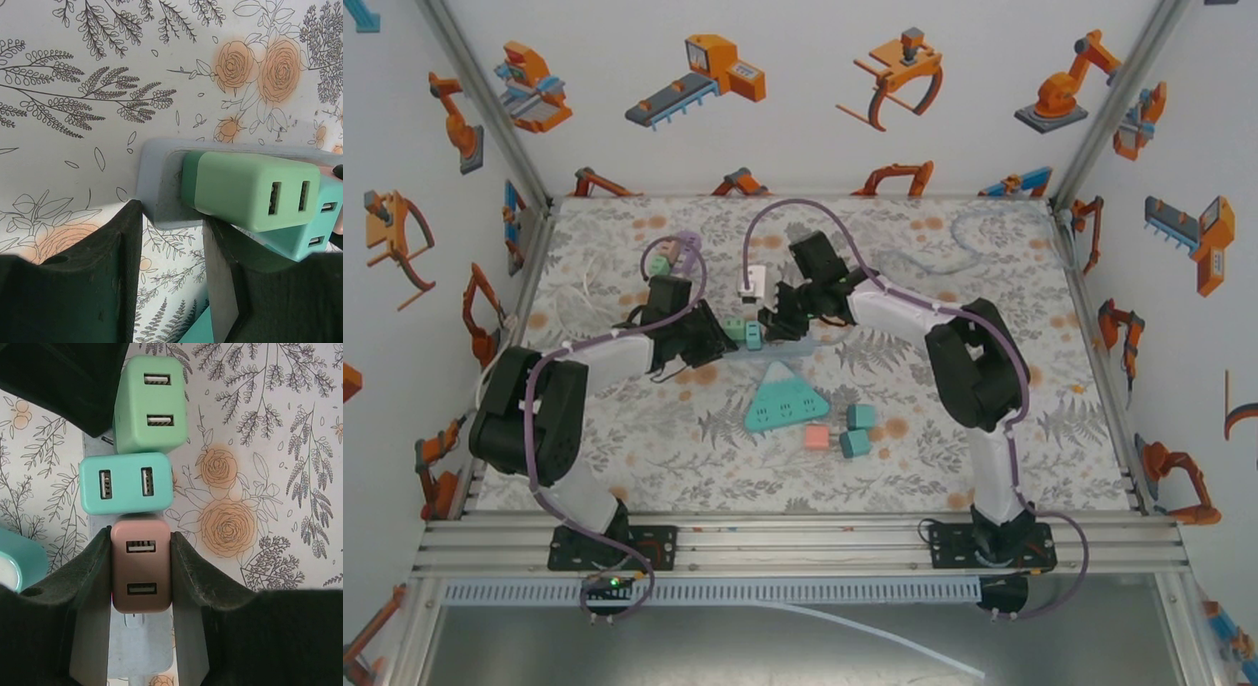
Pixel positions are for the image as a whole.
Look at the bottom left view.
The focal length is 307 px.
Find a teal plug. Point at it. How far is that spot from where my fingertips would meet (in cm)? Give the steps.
Where the fingertips would meet: pixel (143, 537), depth ≈ 14.9 cm
Teal plug: pixel (126, 484), depth ≈ 13.1 cm
Ahead = object depth - fingertip depth = 13.1 - 14.9 = -1.8 cm
Right of the fingertips ≈ -0.7 cm
Down from the fingertips ≈ -2.5 cm
Straight-line distance = sqrt(ahead^2 + right^2 + down^2) = sqrt((-1.8)^2 + (-0.7)^2 + (-2.5)^2) = 3.2 cm
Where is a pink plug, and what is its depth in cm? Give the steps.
Position in the image: (141, 581)
Opposite edges: (140, 519), (143, 612)
Size in pixels = sqrt((143 - 140)^2 + (612 - 519)^2) = 93 px
Physical size ≈ 3.9 cm
Depth = focal length * physical size / size in pixels = 307 * 3.9 / 93 = 12.9 cm
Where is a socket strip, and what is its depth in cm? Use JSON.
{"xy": [123, 664], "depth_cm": 19.8}
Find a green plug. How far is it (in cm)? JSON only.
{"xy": [149, 402], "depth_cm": 13.0}
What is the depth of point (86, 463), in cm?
13.0
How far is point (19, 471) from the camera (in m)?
0.196
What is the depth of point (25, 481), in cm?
19.7
